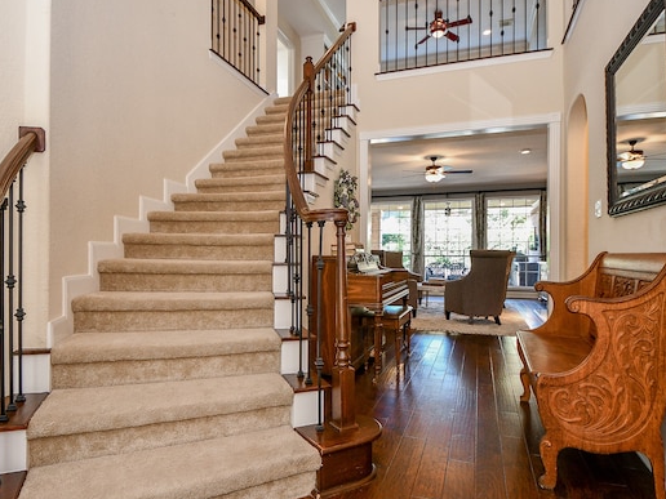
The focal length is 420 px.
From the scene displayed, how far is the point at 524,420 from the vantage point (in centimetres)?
250

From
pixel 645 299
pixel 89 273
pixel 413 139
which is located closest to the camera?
pixel 645 299

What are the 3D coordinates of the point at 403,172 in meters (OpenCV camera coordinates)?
(1.38, -1.53, 8.39)

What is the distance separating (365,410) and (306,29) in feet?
24.1

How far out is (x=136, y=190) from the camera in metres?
3.06

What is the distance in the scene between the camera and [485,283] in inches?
229

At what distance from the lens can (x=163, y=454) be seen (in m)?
1.68

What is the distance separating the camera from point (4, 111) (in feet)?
6.44

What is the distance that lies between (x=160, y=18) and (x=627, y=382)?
3925 mm

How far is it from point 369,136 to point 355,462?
4.13 meters

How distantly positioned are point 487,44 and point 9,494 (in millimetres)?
9238

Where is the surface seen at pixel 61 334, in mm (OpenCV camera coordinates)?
(-1395, 436, 2122)

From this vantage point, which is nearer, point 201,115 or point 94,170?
point 94,170

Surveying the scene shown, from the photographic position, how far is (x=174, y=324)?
2.32 metres

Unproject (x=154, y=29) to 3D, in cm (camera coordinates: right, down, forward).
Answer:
(-143, -176, 331)

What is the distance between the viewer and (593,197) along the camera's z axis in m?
3.07

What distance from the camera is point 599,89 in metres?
3.01

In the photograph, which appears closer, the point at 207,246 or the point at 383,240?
the point at 207,246

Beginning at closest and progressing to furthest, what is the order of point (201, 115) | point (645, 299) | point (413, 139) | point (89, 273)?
point (645, 299), point (89, 273), point (201, 115), point (413, 139)

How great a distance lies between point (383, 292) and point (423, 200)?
7730 millimetres

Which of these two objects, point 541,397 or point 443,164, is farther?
point 443,164

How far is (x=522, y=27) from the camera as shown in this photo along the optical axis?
25.1 feet

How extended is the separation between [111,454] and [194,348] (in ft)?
1.79
